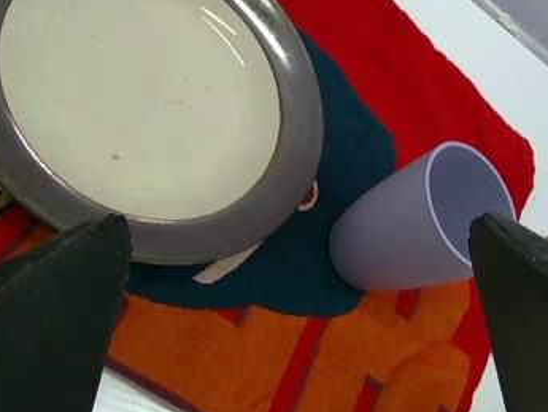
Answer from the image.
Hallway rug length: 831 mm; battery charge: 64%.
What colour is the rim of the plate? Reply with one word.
Grey

hey which is further back, the plate located at column 288, row 54 or pixel column 118, row 155
plate located at column 288, row 54

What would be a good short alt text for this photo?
Plate and cup on a colourful cloth

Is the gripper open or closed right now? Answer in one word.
Open

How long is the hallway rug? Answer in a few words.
831 mm

Calculate the distance from pixel column 432, row 352 to pixel column 343, row 34. Report lengths in cm. Leave out the unit.
24.9

Which of the two, pixel column 393, row 26 or pixel column 432, row 352, is further from the camera?
pixel column 393, row 26

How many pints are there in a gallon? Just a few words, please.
Eight pints

Are the camera and the cup located at column 407, row 229 less than 80 cm apart?
yep

